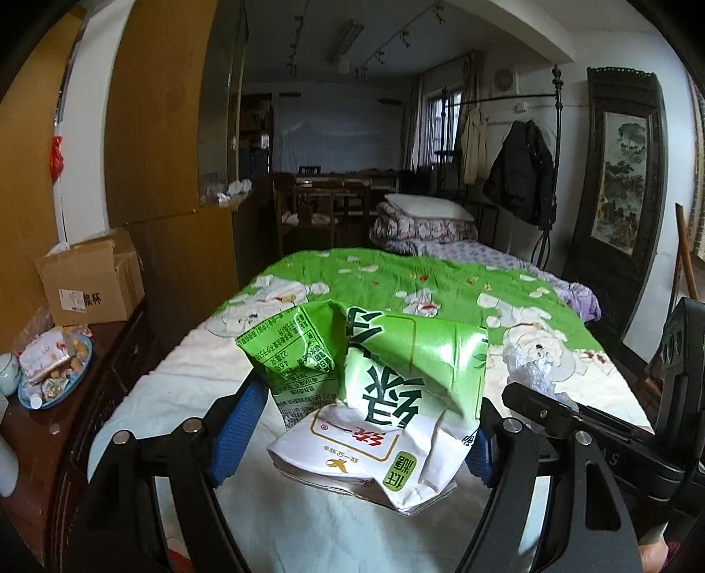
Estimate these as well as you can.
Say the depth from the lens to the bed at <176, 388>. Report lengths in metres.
That's 0.319 metres.
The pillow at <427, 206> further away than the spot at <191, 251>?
yes
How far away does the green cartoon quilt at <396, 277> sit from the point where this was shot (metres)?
About 0.702 metres.
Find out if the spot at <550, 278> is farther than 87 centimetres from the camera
yes
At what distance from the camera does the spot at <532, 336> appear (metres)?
The spot at <532, 336> sits about 0.478 metres away.
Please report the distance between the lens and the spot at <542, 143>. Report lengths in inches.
The spot at <542, 143> sits about 47.9 inches away.
